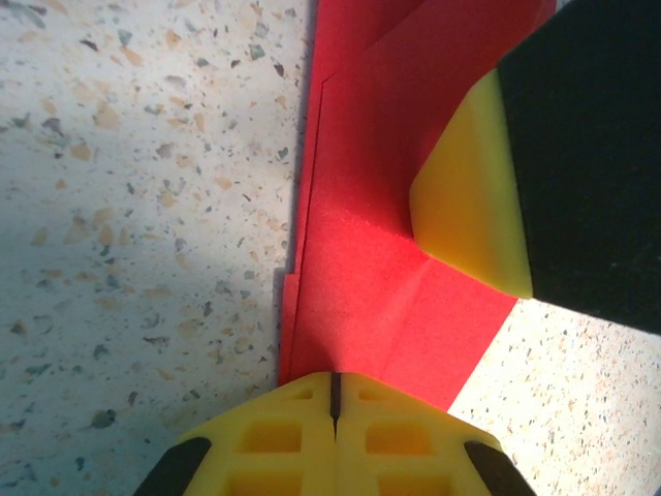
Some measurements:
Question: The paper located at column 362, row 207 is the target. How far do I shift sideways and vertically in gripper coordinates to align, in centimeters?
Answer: right by 0.6, up by 3.9

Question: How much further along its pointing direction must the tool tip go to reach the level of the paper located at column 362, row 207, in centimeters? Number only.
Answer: 2.0

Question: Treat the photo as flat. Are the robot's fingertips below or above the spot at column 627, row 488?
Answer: above

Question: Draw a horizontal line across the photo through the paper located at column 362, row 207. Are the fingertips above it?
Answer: no

